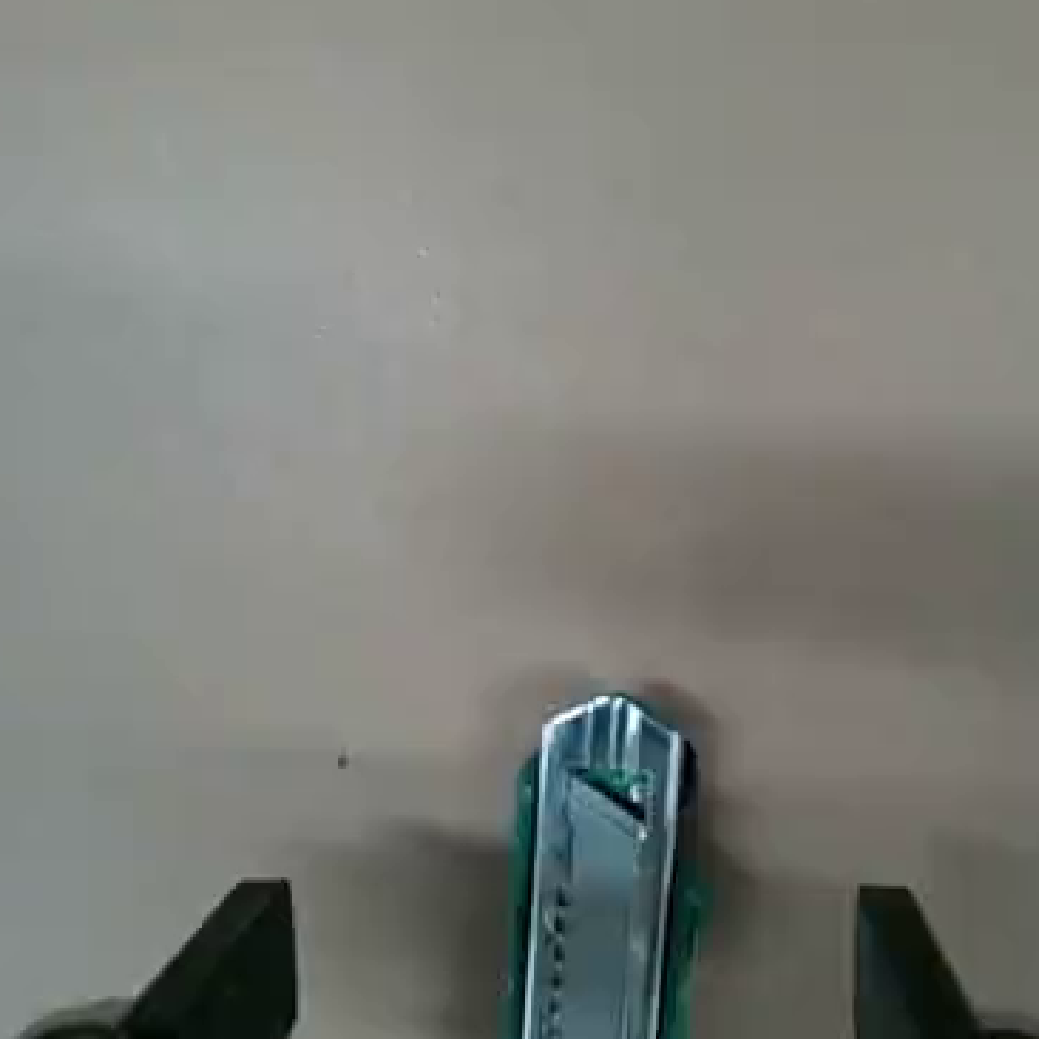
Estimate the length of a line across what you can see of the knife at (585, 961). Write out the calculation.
Physical size ≈ 2.7 cm
Edges: (510, 956), (688, 970)
Size in pixels = √((688 − 510)² + (970 − 956)²) = 179 px
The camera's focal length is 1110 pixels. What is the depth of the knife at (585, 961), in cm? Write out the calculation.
Distance from the camera = focal length × physical size / size in pixels = 1110 × 2.7 / 179 = 16.7 cm
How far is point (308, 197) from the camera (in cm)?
17.0
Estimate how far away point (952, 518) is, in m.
0.169
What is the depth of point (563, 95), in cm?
16.6
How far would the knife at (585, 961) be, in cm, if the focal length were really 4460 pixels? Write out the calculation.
Distance from the camera = focal length × physical size / size in pixels = 4460 × 2.7 / 179 = 67.3 cm
